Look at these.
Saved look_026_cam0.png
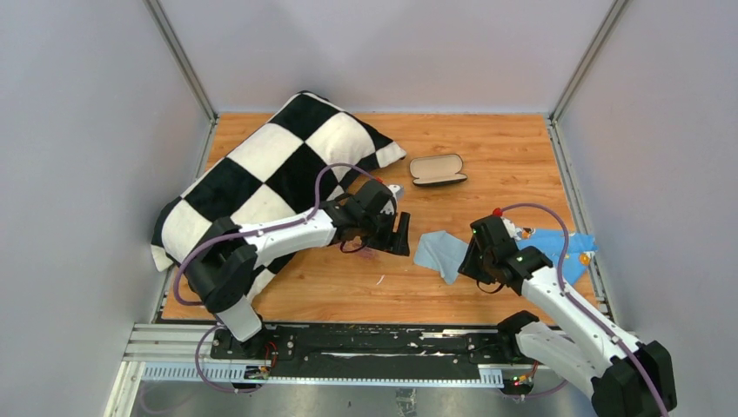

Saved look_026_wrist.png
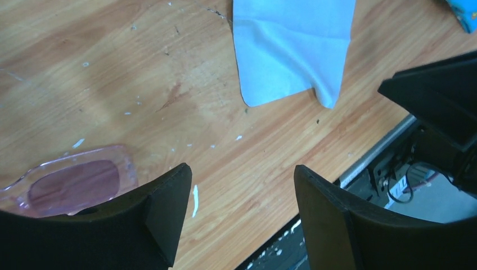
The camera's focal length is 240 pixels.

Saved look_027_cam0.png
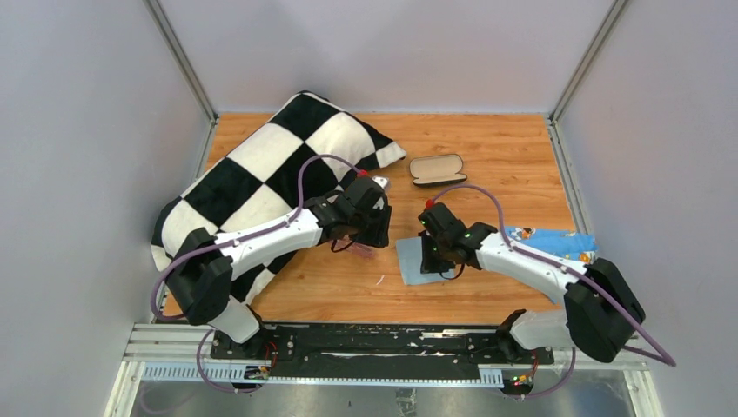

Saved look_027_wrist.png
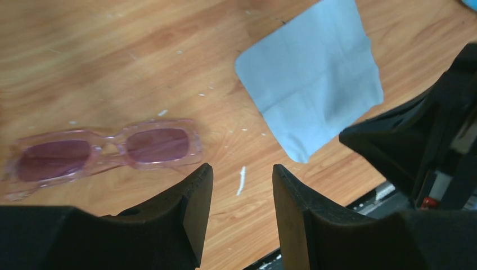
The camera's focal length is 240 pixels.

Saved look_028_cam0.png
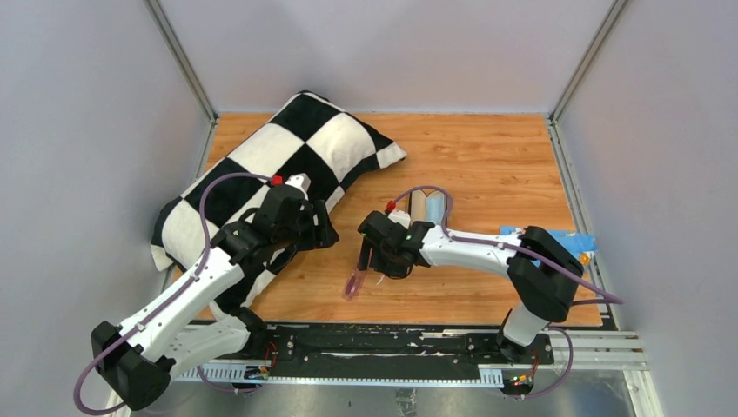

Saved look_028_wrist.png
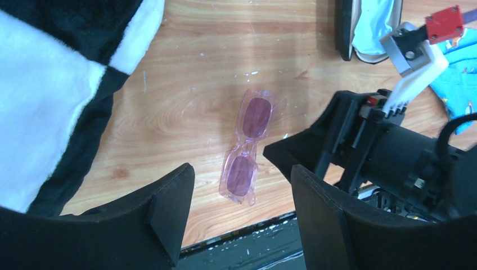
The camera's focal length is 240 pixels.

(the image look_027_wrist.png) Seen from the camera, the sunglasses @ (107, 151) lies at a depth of 208 mm.
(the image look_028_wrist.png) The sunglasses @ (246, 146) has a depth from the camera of 324 mm.
